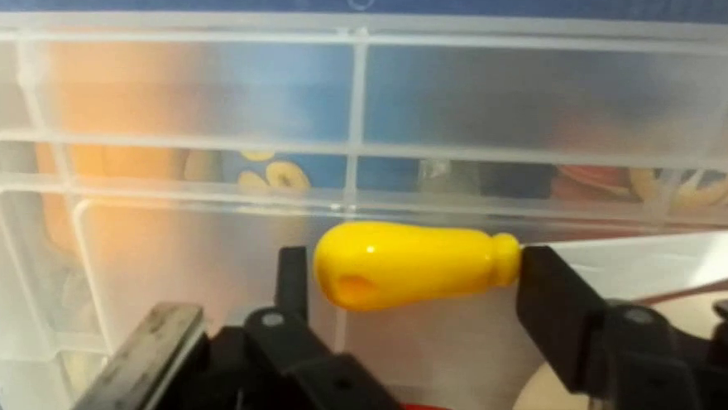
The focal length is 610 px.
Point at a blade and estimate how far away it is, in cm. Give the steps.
Location: (694, 256)
Edges: (679, 234), (683, 290)
Apparent size = √((683 − 679)² + (290 − 234)²) = 56 px
Physical size ≈ 1.6 cm
Distance = focal length × physical size ÷ apparent size = 610 × 1.6 ÷ 56 = 17.4 cm
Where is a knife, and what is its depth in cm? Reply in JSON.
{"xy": [479, 262], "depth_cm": 16.0}
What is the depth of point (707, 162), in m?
0.16
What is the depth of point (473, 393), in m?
0.21
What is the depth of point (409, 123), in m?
0.16
